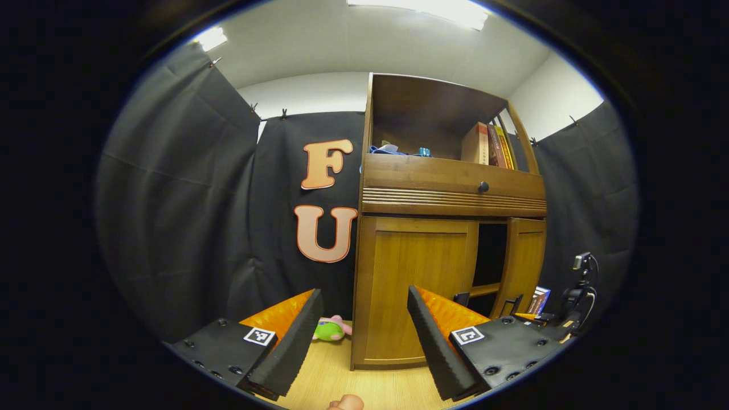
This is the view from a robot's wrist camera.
1. Which of these two is further from the camera: the spot at <429, 132>, the shoe cabinet at <450, 194>? Answer in a sentence.
The spot at <429, 132> is deeper.
2. Please report the distance between the lens and the spot at <261, 94>. Tell me briefly.
Somewhere near 1742 millimetres.
3. Using depth, how far is the spot at <261, 94> from the shoe cabinet at <450, 194>? Tell me briefly.
roughly 2721 millimetres
